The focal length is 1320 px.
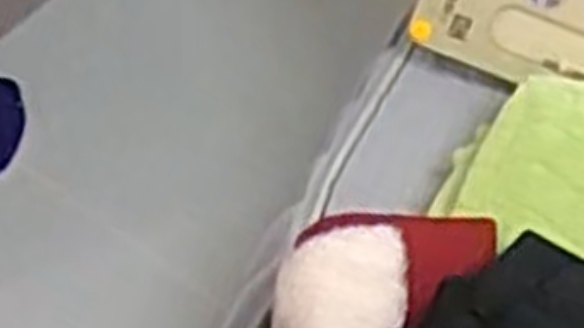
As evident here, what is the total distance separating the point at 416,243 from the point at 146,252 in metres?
0.659

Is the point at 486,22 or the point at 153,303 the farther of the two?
the point at 153,303

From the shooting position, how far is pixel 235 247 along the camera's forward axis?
1.429m

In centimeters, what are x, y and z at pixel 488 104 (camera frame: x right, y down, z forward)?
(15.0, -4.5, 100.5)

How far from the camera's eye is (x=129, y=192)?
57.61 inches

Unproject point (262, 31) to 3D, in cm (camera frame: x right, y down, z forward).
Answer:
(-3.7, -16.4, 164.6)

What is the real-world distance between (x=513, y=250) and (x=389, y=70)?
266mm

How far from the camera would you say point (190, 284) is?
1.416 metres

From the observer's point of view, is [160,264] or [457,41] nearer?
[457,41]

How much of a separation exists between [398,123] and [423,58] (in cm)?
5.3

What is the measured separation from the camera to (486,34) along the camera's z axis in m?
0.967

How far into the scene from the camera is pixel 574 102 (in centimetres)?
86.8

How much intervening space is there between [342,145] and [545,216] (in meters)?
0.220

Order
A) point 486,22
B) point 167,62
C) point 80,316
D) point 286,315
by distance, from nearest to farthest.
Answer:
point 286,315
point 486,22
point 80,316
point 167,62

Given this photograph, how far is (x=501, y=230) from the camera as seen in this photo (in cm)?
83.5

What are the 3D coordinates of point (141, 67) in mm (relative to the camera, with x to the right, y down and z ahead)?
(-178, -116, 1596)

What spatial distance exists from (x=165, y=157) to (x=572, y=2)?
66.1cm

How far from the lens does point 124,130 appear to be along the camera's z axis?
1521mm

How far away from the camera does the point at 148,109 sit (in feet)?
5.081

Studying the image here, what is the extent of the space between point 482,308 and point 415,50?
30.0cm

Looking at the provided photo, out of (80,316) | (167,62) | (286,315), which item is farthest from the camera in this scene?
(167,62)

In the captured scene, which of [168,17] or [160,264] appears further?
[168,17]

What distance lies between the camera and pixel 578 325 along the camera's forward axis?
2.370 ft
